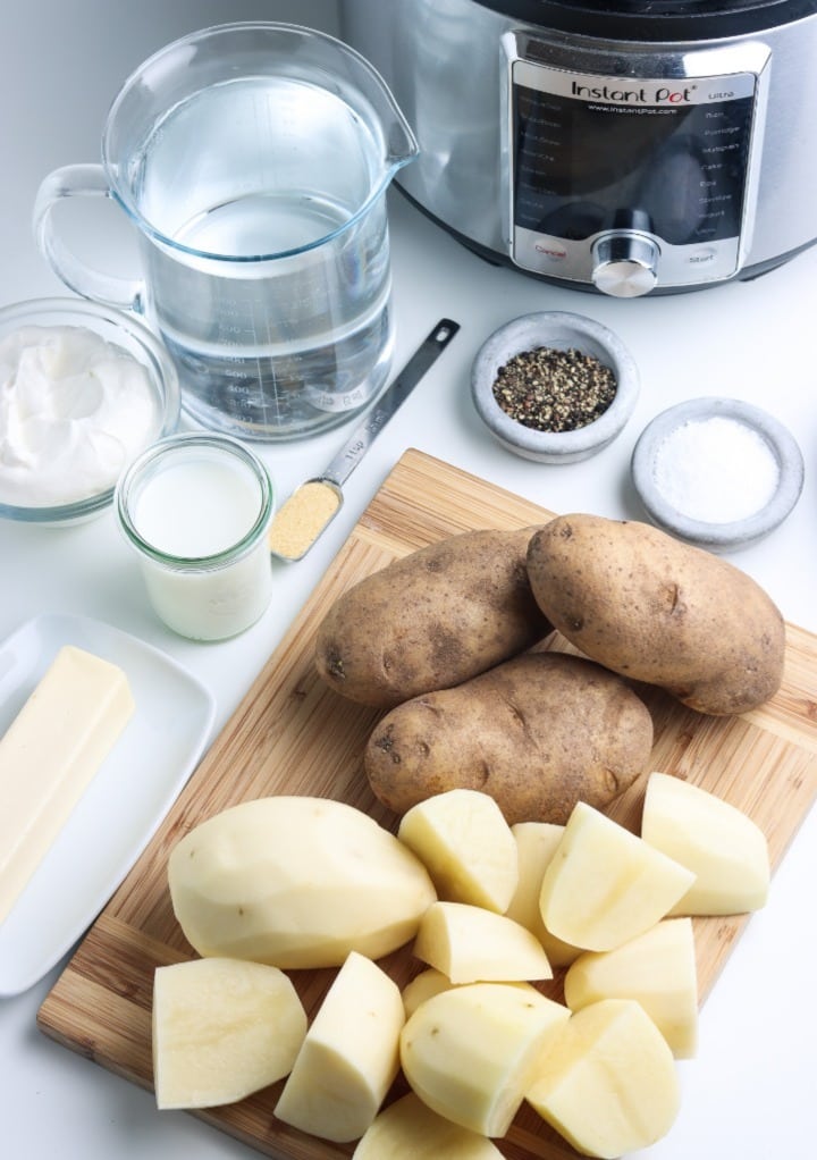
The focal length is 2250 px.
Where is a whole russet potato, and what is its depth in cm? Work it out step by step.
Location: (516, 740)
Endpoints: (364, 756), (651, 724)
Apparent size = sqrt((651 - 364)^2 + (756 - 724)^2) = 289 px
Actual size ≈ 11.4 cm
Depth = focal length * actual size / apparent size = 2250 * 11.4 / 289 = 88.8 cm
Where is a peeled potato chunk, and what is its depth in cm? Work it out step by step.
Location: (295, 883)
Endpoints: (168, 879), (435, 892)
Apparent size = sqrt((435 - 168)^2 + (892 - 879)^2) = 267 px
Actual size ≈ 10.1 cm
Depth = focal length * actual size / apparent size = 2250 * 10.1 / 267 = 85.1 cm
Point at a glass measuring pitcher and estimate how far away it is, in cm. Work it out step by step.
Location: (253, 224)
Endpoints: (221, 25), (284, 436)
Apparent size = sqrt((284 - 221)^2 + (436 - 25)^2) = 416 px
Actual size ≈ 17.7 cm
Depth = focal length * actual size / apparent size = 2250 * 17.7 / 416 = 95.7 cm
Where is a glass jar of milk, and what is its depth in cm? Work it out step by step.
Location: (201, 531)
Endpoints: (182, 434), (221, 638)
Apparent size = sqrt((221 - 182)^2 + (638 - 434)^2) = 208 px
Actual size ≈ 8.5 cm
Depth = focal length * actual size / apparent size = 2250 * 8.5 / 208 = 91.9 cm
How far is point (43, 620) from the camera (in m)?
0.946
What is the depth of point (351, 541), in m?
0.968
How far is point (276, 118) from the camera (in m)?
0.968
